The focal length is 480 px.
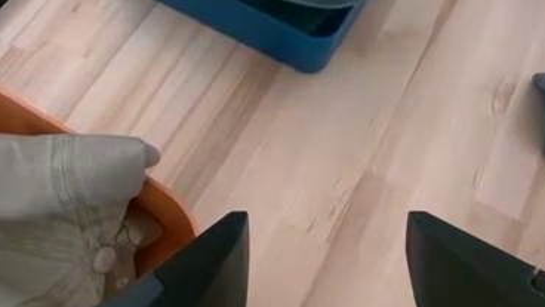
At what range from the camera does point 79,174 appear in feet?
0.779

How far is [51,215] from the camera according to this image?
243 millimetres

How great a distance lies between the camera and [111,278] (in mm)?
303

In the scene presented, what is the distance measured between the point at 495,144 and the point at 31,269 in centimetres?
37.7

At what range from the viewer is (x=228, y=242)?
0.289 feet

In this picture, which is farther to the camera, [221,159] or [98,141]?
[221,159]

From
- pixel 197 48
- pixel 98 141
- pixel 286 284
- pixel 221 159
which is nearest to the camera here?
pixel 98 141

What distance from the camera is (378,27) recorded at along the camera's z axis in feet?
1.555

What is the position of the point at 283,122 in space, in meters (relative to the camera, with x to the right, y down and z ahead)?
(0.010, -0.028, 0.430)

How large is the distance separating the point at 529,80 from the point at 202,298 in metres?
0.474

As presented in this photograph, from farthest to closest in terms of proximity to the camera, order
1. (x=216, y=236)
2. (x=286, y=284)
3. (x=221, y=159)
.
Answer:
1. (x=221, y=159)
2. (x=286, y=284)
3. (x=216, y=236)

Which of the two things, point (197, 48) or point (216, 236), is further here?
point (197, 48)

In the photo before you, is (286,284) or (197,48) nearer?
(286,284)

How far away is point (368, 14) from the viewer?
480mm

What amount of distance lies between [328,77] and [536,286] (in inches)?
15.44

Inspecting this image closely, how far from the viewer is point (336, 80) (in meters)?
0.448

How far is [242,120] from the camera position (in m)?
0.430

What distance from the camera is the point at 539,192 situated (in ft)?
1.343

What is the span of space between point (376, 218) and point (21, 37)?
37.1 cm

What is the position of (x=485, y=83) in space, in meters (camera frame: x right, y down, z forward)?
(0.204, -0.067, 0.452)

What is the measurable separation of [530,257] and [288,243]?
0.201 m

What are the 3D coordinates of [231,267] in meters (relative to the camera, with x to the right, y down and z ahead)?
(-0.007, 0.020, 0.086)

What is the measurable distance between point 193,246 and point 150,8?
436mm
